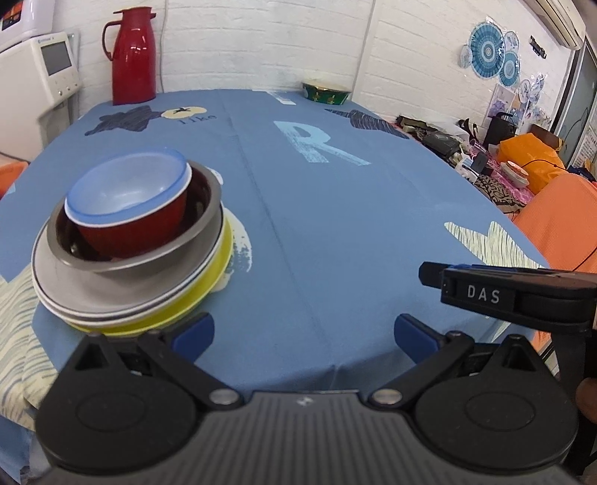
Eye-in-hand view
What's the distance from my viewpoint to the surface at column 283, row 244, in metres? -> Somewhere near 0.263 m.
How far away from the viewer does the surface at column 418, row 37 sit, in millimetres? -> Looks like 805 mm.
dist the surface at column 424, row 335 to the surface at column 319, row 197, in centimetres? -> roughly 25.5 cm
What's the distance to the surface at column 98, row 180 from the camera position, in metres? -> Looks like 0.177 m.
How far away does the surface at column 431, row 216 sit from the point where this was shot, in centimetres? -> Maybe 36.1 cm.
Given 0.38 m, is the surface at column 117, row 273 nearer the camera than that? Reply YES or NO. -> YES.
